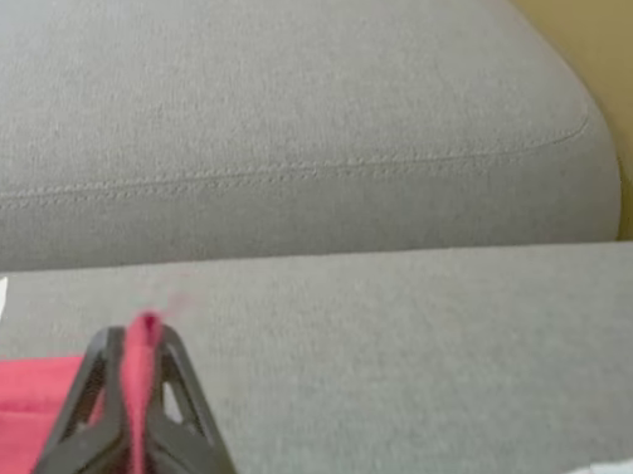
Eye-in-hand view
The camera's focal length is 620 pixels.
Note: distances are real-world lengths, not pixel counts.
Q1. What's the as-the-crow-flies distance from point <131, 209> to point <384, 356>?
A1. approximately 21.4 centimetres

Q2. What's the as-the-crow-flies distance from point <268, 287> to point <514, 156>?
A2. approximately 21.5 centimetres

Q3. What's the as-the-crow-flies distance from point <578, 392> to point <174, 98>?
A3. approximately 30.2 centimetres

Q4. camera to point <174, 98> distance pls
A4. approximately 42.3 centimetres

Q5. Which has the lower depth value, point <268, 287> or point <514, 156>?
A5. point <268, 287>

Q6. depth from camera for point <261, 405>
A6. approximately 20.7 centimetres

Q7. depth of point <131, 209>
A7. approximately 38.5 centimetres

